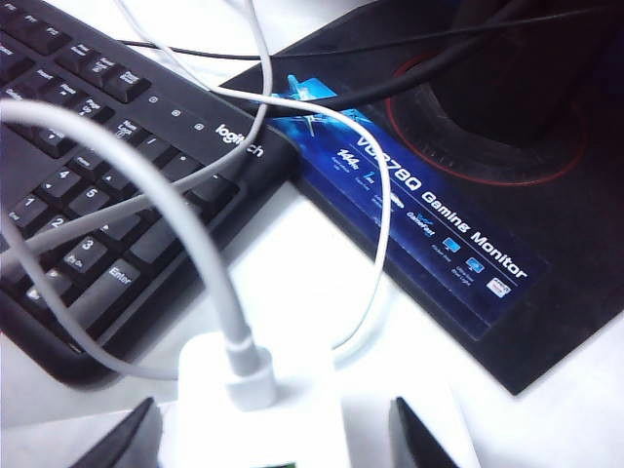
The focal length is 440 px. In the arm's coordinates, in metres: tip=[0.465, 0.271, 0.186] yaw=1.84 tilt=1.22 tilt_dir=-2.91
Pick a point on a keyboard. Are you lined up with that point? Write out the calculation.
Keyboard: at (120, 275)
Spot straight below the gripper: (276, 404)
Gap right in the picture ≈ -0.067 m
Gap up in the picture ≈ 0.066 m
Picture right, in the arm's axes = (cos(yaw), sin(yaw)) = (cos(1.84), sin(1.84)) = (-0.266, 0.964)
Picture up, in the arm's axes = (-sin(yaw), cos(yaw)) = (-0.964, -0.266)
Move = gap right × picture right + gap up × picture up = -0.067 × (-0.266, 0.964) + 0.066 × (-0.964, -0.266) = (-0.046, -0.082) m
Target = tip + move = (0.465, 0.271) + (-0.046, -0.082) = (0.419, 0.189) m
Distance to move = √((-0.046)² + (-0.082)²) = 0.094 m
Lined up (within 0.02 m)? 0.094 ≥ 0.02, so no
